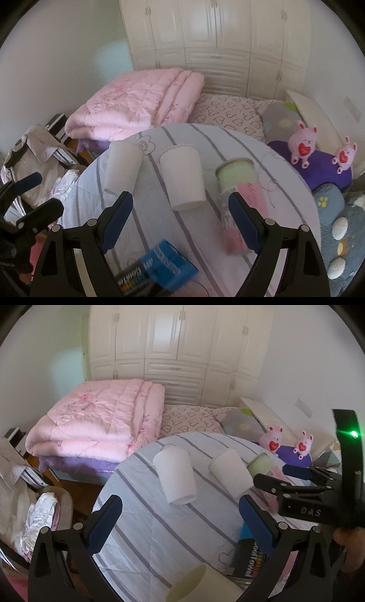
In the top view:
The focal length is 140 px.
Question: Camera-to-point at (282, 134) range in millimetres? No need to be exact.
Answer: ~704 millimeters

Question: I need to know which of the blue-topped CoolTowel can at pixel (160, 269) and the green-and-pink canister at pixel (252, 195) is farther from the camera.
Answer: the green-and-pink canister

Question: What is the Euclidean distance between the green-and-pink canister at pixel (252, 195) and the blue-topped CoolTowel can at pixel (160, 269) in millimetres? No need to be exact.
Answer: ~140 millimeters

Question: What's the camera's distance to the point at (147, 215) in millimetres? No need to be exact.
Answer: ~215 millimeters

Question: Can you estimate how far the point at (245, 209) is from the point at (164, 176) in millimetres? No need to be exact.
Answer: ~144 millimeters

